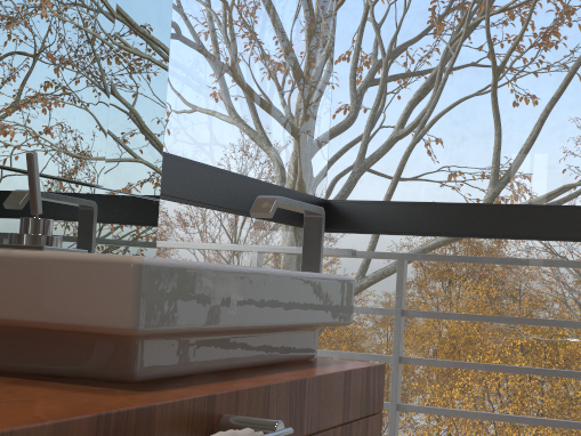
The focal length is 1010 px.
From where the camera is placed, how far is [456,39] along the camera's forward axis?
16.5 meters

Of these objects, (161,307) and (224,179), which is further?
(224,179)

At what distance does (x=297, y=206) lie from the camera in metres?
1.85

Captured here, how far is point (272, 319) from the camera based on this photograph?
4.72ft

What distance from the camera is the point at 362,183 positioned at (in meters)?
5.29

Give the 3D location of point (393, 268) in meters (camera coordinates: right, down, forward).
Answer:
(1.53, 0.76, 15.09)

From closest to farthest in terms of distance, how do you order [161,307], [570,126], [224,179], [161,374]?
[161,307] → [161,374] → [224,179] → [570,126]

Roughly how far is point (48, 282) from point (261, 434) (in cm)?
30

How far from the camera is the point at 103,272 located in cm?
111

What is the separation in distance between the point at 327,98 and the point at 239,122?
10769 millimetres

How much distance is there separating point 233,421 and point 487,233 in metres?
1.67

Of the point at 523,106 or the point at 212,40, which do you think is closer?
the point at 523,106

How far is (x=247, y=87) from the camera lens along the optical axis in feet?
41.9

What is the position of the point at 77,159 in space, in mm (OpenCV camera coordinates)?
(-349, -96, 1654)

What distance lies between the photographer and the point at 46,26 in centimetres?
157

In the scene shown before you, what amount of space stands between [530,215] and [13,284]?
1.77 metres

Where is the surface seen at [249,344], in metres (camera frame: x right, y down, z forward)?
(-0.06, 0.19, 1.49)

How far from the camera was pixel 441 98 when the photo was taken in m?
5.11

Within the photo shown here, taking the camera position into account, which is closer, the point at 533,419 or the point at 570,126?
the point at 570,126

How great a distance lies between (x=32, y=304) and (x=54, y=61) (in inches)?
22.4

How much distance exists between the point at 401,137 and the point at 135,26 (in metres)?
15.1

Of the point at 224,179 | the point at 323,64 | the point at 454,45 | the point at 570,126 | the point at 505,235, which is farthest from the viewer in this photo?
the point at 454,45

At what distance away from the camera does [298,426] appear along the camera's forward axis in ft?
4.53
